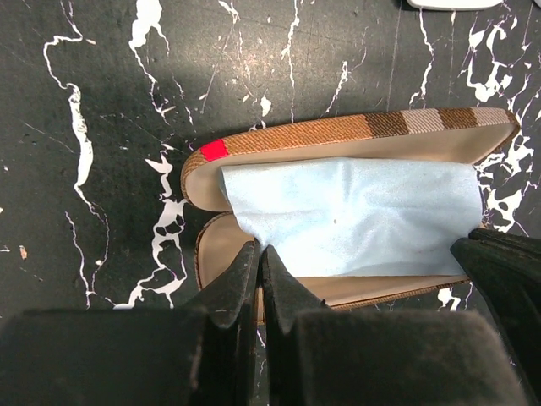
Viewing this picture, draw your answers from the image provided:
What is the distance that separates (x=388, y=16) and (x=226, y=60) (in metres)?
0.09

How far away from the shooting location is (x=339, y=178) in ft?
0.53

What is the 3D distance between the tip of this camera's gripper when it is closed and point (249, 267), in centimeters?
4.2

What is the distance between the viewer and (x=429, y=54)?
18.1 cm

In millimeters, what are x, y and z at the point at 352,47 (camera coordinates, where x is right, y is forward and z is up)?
(46, 172, 82)

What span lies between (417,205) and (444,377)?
152 millimetres

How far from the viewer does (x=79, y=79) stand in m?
0.15

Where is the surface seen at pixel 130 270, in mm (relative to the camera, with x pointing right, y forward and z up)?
(-76, 186, -36)

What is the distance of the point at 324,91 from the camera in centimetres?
17.6

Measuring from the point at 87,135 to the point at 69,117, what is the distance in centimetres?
1.1

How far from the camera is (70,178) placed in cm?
16.5

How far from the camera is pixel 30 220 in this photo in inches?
6.59

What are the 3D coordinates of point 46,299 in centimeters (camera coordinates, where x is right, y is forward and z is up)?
(-12.1, 18.2, -5.2)

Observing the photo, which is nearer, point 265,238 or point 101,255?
point 265,238

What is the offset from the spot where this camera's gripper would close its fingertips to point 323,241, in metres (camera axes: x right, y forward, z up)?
(0.030, 0.013, 0.001)

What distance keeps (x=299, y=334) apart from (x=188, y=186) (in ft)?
0.38

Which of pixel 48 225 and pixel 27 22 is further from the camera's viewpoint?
pixel 48 225

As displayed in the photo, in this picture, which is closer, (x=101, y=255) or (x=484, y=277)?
(x=484, y=277)

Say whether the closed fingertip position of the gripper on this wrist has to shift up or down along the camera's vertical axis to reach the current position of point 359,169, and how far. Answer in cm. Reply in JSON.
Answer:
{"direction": "up", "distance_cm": 3.6}

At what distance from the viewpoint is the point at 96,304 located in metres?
0.19

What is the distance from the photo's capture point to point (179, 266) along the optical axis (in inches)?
7.54

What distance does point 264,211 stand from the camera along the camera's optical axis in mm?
150

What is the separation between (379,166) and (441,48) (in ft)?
0.26

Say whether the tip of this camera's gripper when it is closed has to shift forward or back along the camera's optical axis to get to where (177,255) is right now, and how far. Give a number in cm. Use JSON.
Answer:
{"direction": "forward", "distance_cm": 4.0}

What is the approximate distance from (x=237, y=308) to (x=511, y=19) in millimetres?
221
